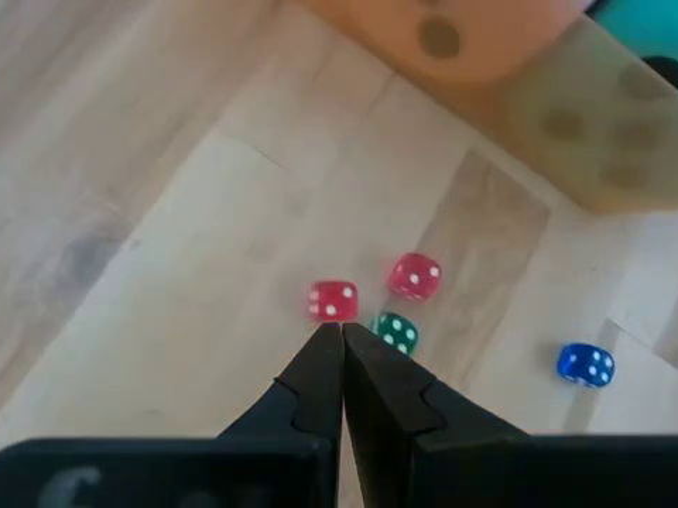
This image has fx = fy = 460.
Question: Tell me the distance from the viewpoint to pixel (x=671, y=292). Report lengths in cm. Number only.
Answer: 21.7

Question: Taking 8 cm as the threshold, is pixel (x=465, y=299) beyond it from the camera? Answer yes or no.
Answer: yes

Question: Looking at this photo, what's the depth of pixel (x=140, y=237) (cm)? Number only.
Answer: 14.7

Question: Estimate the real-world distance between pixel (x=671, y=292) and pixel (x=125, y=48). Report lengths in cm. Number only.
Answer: 25.0

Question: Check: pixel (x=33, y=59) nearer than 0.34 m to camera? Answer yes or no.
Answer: yes

